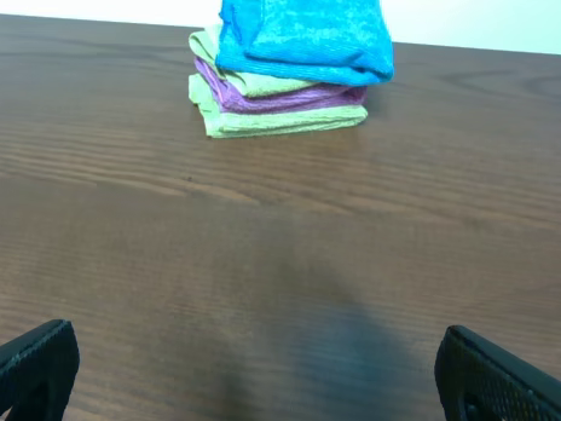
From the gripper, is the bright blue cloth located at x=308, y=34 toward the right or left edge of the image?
Right.
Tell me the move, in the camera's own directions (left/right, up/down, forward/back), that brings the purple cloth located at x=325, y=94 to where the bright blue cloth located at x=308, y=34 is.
Left 0.020 meters; up 0.041 meters; back 0.035 meters.
